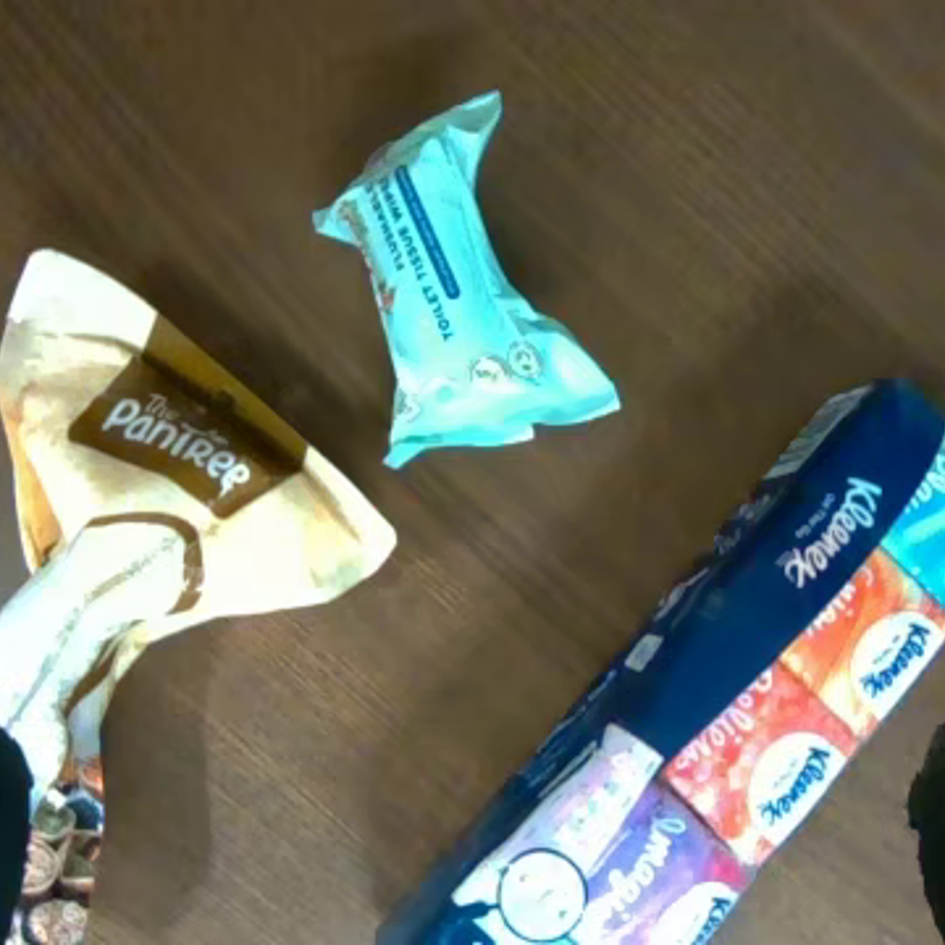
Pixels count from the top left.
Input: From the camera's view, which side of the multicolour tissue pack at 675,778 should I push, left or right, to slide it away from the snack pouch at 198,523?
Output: left
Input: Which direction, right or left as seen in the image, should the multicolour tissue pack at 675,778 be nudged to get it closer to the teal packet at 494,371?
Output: left
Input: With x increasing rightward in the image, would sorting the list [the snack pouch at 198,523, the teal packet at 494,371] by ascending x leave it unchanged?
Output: yes
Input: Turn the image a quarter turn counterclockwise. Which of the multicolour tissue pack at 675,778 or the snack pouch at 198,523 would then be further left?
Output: the snack pouch
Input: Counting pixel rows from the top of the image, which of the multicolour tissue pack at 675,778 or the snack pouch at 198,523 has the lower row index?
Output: the snack pouch
